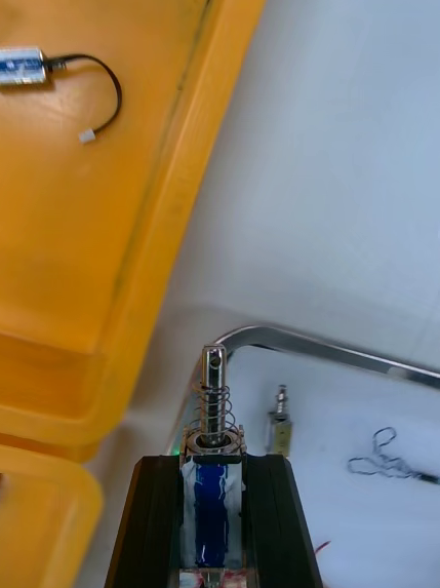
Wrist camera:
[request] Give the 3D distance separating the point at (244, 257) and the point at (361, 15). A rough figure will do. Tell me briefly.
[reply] It's about 0.16m.
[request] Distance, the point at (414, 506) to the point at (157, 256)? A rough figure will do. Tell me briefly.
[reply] roughly 0.32m
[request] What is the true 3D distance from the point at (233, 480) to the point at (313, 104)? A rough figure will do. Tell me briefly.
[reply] Close to 0.23m.
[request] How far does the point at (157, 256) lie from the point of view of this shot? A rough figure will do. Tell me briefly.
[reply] 0.18m, roughly.
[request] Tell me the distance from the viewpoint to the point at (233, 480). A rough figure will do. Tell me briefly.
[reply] That's 0.10m.
